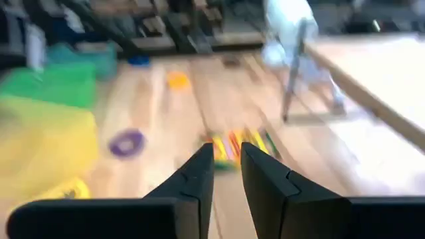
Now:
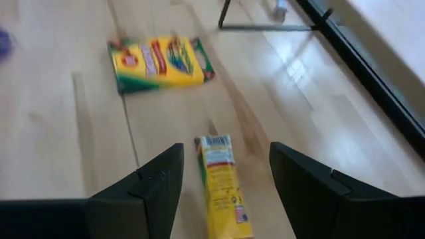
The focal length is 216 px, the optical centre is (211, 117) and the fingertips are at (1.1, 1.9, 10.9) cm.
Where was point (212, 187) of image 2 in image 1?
out of view
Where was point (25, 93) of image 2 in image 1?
[147, 170]
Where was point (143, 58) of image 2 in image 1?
[223, 145]
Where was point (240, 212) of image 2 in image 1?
out of view
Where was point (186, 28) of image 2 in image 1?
[255, 122]
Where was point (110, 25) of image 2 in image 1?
[200, 123]
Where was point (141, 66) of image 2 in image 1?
[221, 150]
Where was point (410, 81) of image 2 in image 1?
out of view
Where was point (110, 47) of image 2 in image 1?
[200, 138]
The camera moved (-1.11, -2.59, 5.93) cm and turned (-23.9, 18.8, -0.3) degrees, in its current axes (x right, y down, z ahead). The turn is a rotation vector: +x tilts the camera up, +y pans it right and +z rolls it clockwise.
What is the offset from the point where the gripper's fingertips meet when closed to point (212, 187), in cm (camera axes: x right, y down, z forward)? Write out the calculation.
Same point in image 1: out of view, so can't triangulate
Depth by eye ≈ 18.7 cm
Right of the camera = (x − centre x) × depth ÷ focal length = (212 − 211) × 18.7 ÷ 216 = 0.1 cm
Down from the camera = (y − centre y) × depth ÷ focal length = (187 − 117) × 18.7 ÷ 216 = 6.1 cm
From the fingertips = (right, down, depth) − fingertips = (0.1, 6.1, 18.7) − (1.1, 1.9, 10.9) = (-1.0, 4.2, 7.8) cm
Between the fingers? no
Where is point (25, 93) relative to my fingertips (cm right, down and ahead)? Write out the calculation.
Same point in image 1: (147, 170)
Lens distortion: small
Without the rotation = (147, 170) rotated by (23.9, -18.8, 0.3) degrees = (59, 78)
Shift in x = 59 − 25 = 34 px
Pixels from centre = 59 − 211 = -152 px
Depth = (focal length × move right − pixels from centre × move ahead) ÷ shift = (216 × (-1.11) − (-152) × 5.93) ÷ 34 = (-239.76 − (-901.36)) ÷ 34 = 661.6 ÷ 34 = 19.5 cm
Right of the camera ≈ -17.1 cm
Down from the camera ≈ -2.2 cm
From the fingertips = (right, down, depth) − fingertips = (-17.1, -2.2, 19.5) − (1.1, 1.9, 10.9) = (-18.2, -4.1, 8.6) cm
Between the fingers? no
